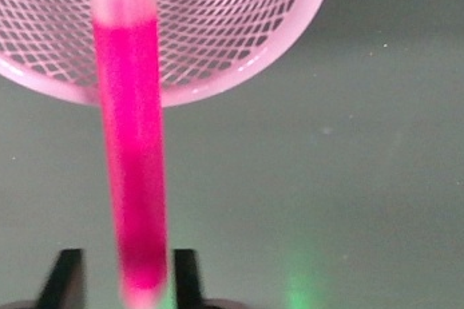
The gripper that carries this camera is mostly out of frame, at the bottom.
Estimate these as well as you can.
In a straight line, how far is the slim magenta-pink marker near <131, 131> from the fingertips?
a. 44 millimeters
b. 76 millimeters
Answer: b
